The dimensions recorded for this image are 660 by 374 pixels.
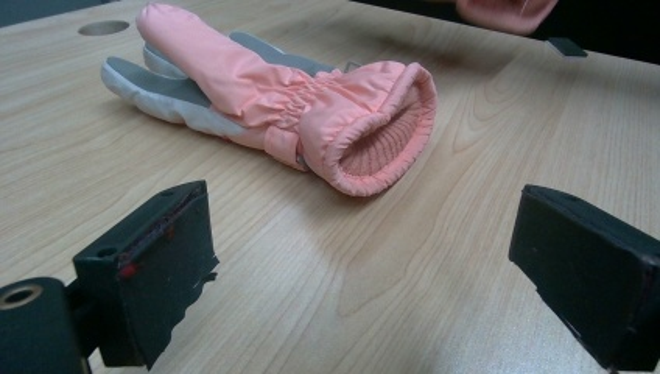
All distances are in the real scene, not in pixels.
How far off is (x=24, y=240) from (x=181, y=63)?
0.119m

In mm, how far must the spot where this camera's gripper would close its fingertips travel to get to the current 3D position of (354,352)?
52

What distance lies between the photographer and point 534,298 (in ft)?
0.448

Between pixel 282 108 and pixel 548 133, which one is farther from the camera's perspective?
pixel 548 133

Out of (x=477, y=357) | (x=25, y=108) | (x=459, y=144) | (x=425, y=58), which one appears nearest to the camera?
(x=477, y=357)

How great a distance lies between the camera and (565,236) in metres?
0.077

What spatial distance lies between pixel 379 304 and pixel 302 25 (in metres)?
0.332

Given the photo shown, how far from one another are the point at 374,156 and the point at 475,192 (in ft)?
0.193

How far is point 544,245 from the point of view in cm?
8.4

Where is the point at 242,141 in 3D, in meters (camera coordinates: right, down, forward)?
(-0.052, -0.027, 0.198)

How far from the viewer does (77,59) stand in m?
0.301

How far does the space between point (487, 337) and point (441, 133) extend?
13.5cm

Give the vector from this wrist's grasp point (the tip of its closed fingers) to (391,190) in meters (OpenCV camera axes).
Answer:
(0.023, -0.006, 0.069)

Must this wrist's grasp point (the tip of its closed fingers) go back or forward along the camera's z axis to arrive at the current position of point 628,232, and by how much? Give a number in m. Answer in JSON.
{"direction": "back", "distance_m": 0.046}

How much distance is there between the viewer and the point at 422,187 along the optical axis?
0.184m

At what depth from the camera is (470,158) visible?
203mm

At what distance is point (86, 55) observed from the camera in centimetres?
30.9

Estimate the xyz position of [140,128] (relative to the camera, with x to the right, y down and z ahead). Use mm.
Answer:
(-125, -39, 221)

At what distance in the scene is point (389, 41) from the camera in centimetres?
34.3

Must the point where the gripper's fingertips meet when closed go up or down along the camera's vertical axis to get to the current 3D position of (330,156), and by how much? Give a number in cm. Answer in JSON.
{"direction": "up", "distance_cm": 2.1}

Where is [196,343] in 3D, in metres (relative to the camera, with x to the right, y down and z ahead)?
(-0.048, 0.056, 0.121)

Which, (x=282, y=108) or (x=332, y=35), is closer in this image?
(x=282, y=108)

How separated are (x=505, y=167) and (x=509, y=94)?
99 mm

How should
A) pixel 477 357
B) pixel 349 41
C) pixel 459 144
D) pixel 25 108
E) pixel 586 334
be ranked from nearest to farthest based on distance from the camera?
1. pixel 586 334
2. pixel 477 357
3. pixel 459 144
4. pixel 25 108
5. pixel 349 41

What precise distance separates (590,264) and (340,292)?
88 millimetres

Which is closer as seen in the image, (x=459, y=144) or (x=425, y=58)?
(x=459, y=144)

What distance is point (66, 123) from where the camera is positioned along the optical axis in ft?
0.739
